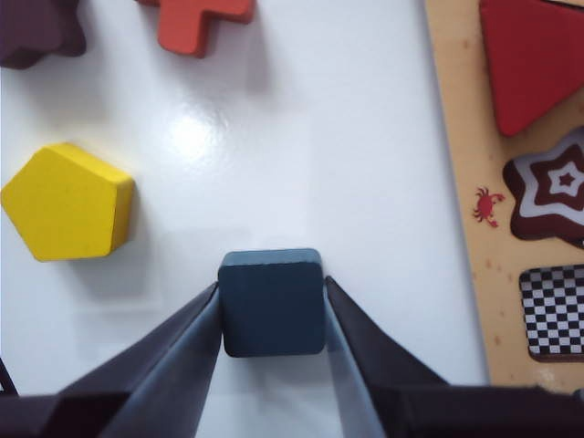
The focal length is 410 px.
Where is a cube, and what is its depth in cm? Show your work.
Pixel: (272, 302)
Edge pixels: (270, 250), (274, 355)
Size in the image = sqrt((274 - 270)^2 + (355 - 250)^2) = 105 px
Real size ≈ 2.9 cm
Distance = focal length * real size / size in the image = 410 * 2.9 / 105 = 11.3 cm
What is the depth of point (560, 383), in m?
0.132
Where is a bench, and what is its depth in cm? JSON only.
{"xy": [301, 137], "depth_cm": 11.6}
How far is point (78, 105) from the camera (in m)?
0.114
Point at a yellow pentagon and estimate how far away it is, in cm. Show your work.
Pixel: (67, 202)
Edge pixels: (67, 143), (67, 259)
Size in the image = 259 - 143 = 116 px
Real size ≈ 3.2 cm
Distance = focal length * real size / size in the image = 410 * 3.2 / 116 = 11.3 cm
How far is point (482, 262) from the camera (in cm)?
12.5
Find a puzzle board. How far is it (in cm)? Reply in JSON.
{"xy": [461, 182], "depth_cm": 11.8}
